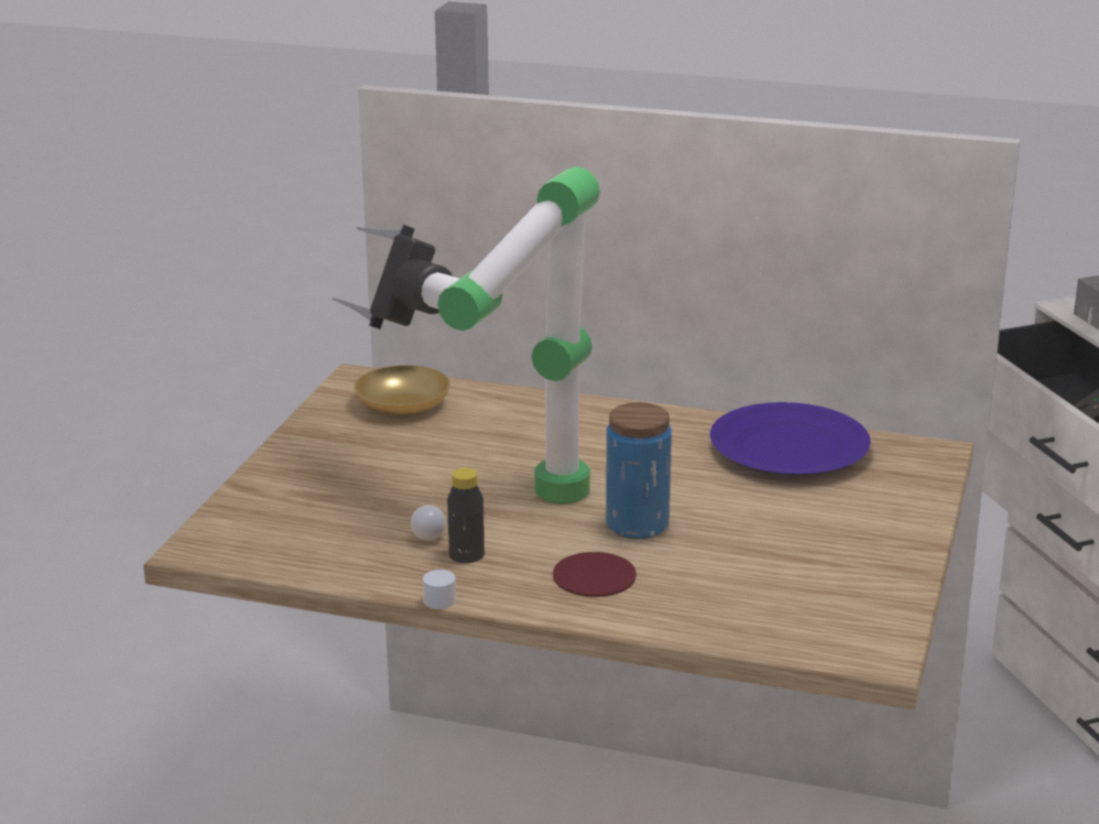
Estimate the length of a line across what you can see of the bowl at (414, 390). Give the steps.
Physical span ≈ 13.0 cm
Edges: (354, 390), (448, 390)
Apparent span = 448 - 354 = 94 px
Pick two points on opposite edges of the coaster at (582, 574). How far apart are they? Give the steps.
Physical span ≈ 9.8 cm
Edges: (552, 574), (636, 574)
Apparent span = 636 - 552 = 84 px
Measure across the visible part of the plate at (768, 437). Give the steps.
Physical span ≈ 21.1 cm
Edges: (710, 437), (869, 437)
Apparent span = 869 - 710 = 159 px
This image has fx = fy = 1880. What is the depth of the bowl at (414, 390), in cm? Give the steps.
Depth = focal length × physical span / apparent span = 1880 × 13.0 / 94 = 260.0 cm
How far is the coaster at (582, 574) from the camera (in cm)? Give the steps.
Depth = focal length × physical span / apparent span = 1880 × 9.8 / 84 = 219.3 cm
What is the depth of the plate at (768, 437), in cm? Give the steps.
Depth = focal length × physical span / apparent span = 1880 × 21.1 / 159 = 249.5 cm
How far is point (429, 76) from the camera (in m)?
6.738
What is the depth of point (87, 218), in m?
5.413
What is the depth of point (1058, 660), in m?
3.124
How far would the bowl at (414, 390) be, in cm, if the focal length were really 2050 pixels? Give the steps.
Depth = focal length × physical span / apparent span = 2050 × 13.0 / 94 = 283.5 cm
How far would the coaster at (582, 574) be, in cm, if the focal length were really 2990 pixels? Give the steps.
Depth = focal length × physical span / apparent span = 2990 × 9.8 / 84 = 348.8 cm
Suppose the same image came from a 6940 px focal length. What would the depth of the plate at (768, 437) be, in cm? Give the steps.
Depth = focal length × physical span / apparent span = 6940 × 21.1 / 159 = 921.0 cm
